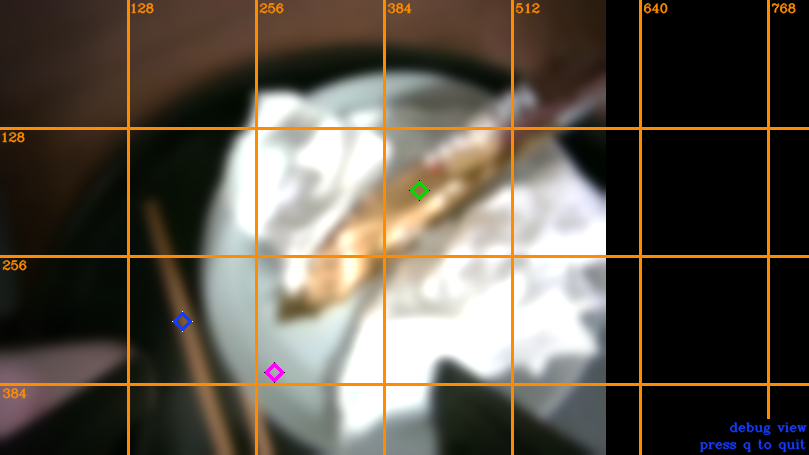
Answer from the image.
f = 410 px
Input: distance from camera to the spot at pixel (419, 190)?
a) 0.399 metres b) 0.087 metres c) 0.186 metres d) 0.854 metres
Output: c)
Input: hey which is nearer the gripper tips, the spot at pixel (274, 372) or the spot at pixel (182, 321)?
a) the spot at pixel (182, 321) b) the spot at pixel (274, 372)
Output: b)
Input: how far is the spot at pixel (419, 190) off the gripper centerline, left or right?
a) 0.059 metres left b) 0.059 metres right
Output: b)
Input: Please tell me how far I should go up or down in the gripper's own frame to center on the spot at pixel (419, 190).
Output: 0.009 metres up
